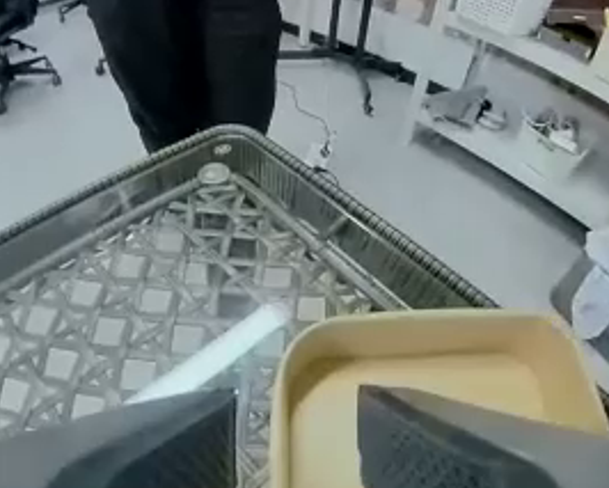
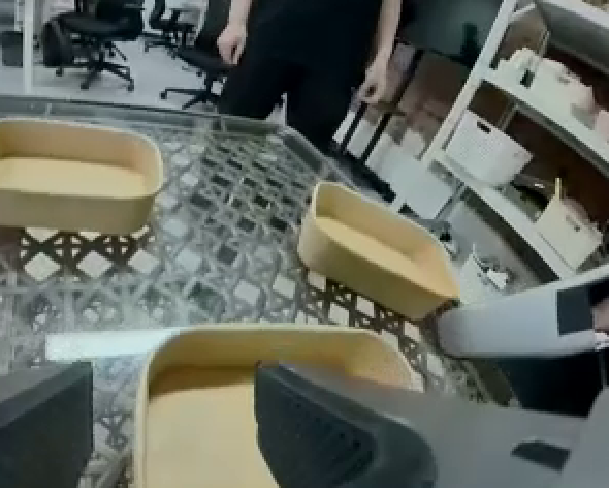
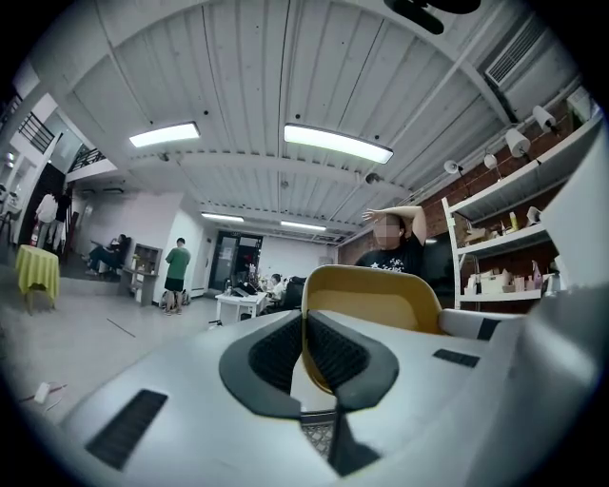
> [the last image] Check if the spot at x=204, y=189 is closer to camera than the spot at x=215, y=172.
nope
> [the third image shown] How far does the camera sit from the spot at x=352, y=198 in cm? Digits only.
294.0
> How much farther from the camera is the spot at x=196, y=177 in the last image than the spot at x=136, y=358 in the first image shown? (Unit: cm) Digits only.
227.5
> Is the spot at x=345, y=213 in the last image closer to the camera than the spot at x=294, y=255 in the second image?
nope
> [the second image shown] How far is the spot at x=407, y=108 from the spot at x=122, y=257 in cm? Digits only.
241.4
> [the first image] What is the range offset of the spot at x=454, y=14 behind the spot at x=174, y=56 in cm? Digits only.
43.0
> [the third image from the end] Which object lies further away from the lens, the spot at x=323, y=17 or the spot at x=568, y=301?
spot at x=323, y=17
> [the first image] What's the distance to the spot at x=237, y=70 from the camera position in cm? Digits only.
62.6
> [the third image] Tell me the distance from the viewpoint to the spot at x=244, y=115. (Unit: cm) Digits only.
134.9
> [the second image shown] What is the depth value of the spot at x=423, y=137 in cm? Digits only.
218.0
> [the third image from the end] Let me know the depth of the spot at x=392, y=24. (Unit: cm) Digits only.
178.8
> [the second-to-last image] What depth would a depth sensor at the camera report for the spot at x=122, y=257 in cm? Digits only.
22.6
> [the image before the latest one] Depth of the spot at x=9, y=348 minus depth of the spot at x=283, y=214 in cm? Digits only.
-25.7
